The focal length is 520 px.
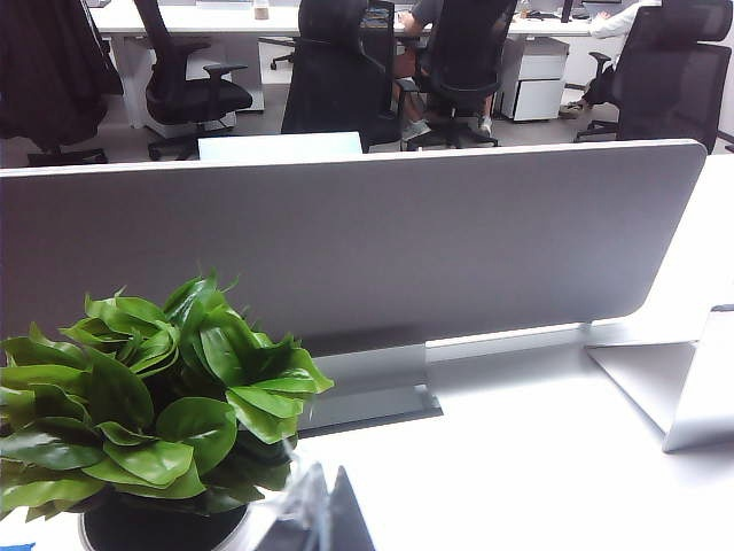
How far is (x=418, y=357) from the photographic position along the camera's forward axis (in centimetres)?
80.5

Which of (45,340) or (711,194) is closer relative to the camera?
(45,340)

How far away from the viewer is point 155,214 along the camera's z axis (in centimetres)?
61.4

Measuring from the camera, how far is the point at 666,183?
0.78 meters

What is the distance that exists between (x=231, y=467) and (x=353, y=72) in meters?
1.42

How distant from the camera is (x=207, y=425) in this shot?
1.203ft

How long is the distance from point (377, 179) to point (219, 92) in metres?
2.52

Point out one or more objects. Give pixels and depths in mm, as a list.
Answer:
- white drawer cabinet (532, 80): 3867 mm

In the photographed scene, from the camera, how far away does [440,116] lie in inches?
139.45

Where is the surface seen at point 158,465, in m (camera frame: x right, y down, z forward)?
(-0.138, 0.119, 0.331)

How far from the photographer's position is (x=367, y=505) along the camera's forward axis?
63.2 cm

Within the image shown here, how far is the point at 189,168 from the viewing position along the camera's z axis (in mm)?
595

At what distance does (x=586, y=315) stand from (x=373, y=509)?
0.51 m

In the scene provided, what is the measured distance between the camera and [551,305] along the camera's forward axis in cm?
86.7

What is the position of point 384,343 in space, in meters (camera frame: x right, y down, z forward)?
(0.013, 0.106, 0.822)

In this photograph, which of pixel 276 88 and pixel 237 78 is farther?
pixel 276 88

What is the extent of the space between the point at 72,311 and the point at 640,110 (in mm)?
2543

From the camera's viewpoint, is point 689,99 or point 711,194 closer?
point 711,194
